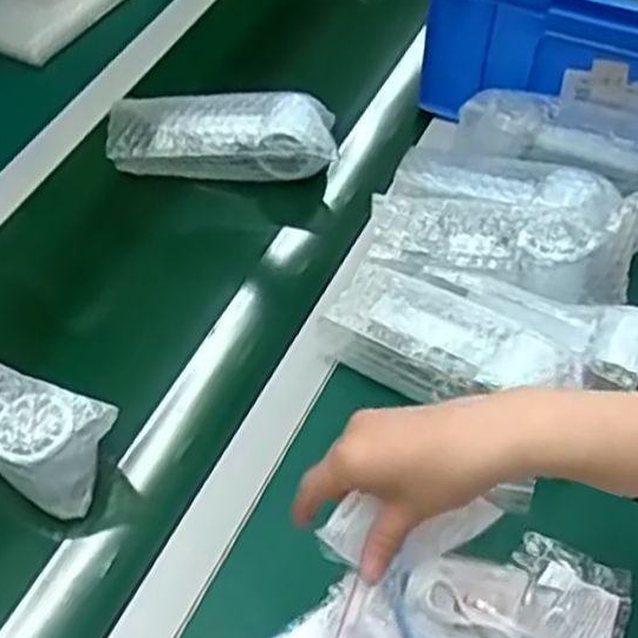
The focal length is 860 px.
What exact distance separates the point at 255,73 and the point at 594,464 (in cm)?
93.3

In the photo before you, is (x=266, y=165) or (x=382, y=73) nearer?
(x=266, y=165)

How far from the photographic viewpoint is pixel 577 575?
0.559 meters

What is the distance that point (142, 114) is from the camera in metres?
0.798

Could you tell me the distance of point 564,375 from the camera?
1.986ft

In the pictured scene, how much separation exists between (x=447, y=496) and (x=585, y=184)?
394 millimetres

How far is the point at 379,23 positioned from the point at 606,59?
45.7cm

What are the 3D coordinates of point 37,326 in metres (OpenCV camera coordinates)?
(-0.403, 0.011, 1.207)

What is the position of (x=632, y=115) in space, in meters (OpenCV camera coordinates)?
(0.269, -0.174, 0.757)

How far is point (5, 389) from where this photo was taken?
597mm

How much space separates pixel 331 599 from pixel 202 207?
45.0 centimetres

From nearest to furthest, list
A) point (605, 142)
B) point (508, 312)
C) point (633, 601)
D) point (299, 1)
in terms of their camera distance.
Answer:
1. point (633, 601)
2. point (508, 312)
3. point (605, 142)
4. point (299, 1)

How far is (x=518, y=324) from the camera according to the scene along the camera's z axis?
633 millimetres

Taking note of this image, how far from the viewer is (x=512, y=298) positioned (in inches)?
25.56

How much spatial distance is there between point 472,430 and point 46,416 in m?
0.312

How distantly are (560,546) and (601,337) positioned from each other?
15.2 centimetres

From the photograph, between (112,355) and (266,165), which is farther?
(112,355)

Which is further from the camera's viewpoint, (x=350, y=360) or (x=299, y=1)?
(x=299, y=1)

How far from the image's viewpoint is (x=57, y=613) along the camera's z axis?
0.560 m

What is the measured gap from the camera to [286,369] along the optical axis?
2.245ft

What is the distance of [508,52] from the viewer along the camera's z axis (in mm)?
783

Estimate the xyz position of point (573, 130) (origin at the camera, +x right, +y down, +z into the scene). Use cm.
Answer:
(21.9, -16.2, 75.7)

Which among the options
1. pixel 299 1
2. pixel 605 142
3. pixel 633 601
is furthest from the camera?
pixel 299 1
